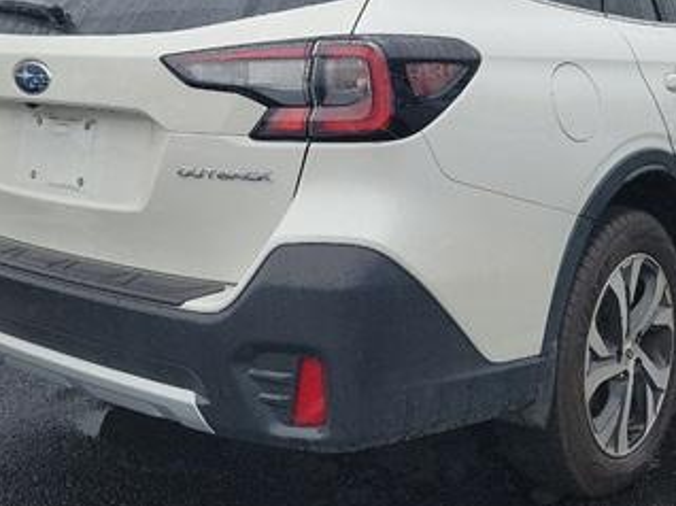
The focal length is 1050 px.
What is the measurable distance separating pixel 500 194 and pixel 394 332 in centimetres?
42

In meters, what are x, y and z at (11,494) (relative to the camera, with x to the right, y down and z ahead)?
(-0.94, 0.69, 3.12)

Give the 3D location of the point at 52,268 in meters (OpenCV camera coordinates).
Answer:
(-0.70, 0.04, 2.61)

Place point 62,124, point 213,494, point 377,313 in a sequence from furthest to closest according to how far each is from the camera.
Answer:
1. point 213,494
2. point 62,124
3. point 377,313

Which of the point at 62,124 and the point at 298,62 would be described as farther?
the point at 62,124

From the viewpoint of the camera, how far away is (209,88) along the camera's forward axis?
226cm

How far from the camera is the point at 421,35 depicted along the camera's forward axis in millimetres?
2244

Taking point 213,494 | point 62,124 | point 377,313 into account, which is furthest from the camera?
point 213,494

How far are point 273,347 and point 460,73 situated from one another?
724 mm

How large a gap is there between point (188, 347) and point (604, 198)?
113 centimetres

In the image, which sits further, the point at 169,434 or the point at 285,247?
the point at 169,434

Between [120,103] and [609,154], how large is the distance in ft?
4.05

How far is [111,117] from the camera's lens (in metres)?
2.47

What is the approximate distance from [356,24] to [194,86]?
0.38 m

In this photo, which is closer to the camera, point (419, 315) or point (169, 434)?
point (419, 315)

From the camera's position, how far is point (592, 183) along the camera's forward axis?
2.62m

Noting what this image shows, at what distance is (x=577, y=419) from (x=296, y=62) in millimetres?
1204

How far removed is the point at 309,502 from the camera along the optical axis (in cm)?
299

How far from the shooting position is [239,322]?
2218 mm

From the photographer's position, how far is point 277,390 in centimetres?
223

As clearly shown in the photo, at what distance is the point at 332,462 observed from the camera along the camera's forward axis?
323cm

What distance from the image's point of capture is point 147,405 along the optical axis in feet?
7.88

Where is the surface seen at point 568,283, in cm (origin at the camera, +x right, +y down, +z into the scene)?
(57, 7, 260)
